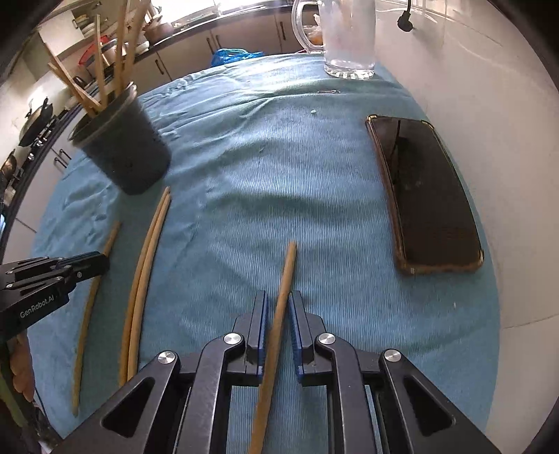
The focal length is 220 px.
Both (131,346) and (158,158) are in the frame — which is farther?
(158,158)

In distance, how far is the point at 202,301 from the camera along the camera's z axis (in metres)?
0.137

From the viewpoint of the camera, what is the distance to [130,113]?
13.0cm

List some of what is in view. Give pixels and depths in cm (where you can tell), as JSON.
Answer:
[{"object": "black phone", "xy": [426, 195], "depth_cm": 13.3}, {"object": "glass mug", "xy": [345, 38]}]

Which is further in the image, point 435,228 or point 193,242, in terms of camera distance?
point 193,242

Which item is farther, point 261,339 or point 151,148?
point 151,148

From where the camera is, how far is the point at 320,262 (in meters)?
0.136

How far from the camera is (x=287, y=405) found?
0.101 metres

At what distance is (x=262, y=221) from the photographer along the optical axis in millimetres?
154

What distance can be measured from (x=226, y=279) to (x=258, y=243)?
33 mm

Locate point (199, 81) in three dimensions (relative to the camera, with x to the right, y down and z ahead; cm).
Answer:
(-14.3, -30.2, 30.2)

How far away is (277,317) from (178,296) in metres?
0.075

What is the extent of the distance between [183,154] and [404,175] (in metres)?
0.217

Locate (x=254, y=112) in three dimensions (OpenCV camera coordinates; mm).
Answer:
(-24, -146, 211)

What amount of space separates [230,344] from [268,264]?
0.075m

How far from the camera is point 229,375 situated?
61 millimetres

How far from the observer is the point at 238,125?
0.208 m

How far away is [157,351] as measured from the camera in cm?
12.6
